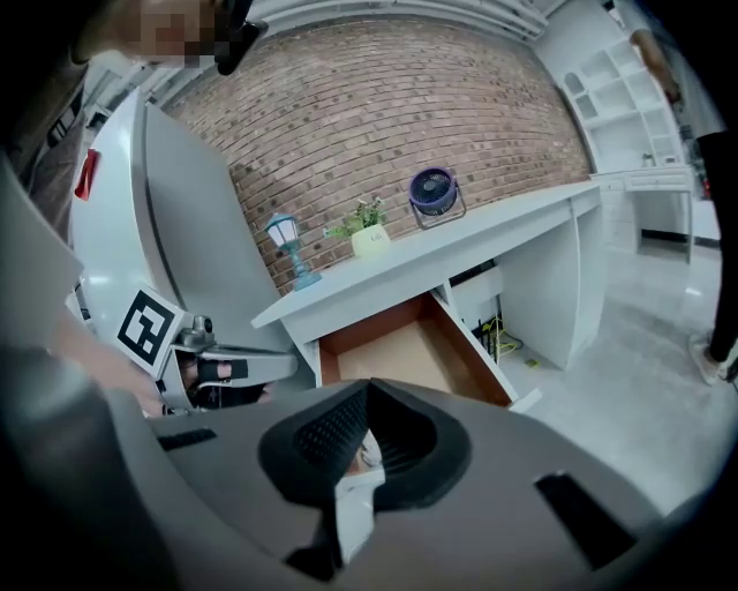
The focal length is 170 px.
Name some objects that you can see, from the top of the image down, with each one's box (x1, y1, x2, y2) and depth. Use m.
purple desk fan: [408, 167, 467, 230], 0.478 m
potted green plant: [324, 197, 390, 257], 0.517 m
blue lantern lamp: [265, 214, 322, 291], 0.340 m
open wooden drawer: [318, 292, 511, 406], 0.400 m

